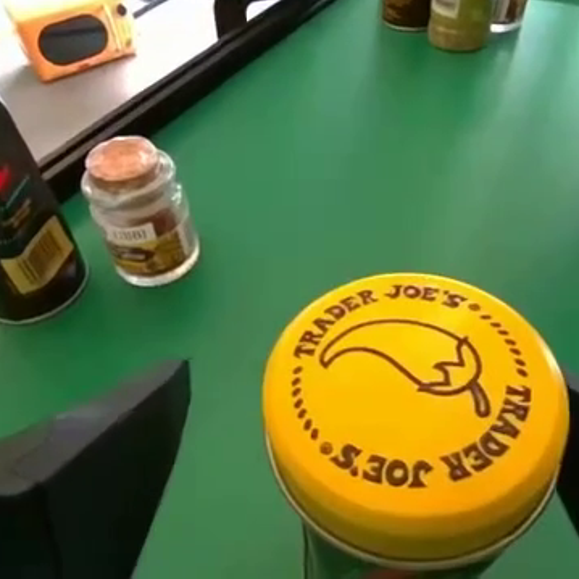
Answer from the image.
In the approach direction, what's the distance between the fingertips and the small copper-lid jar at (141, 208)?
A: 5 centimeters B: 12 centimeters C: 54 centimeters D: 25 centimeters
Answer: B
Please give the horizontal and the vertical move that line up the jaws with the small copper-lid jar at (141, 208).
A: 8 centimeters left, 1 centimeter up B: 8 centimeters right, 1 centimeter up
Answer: A
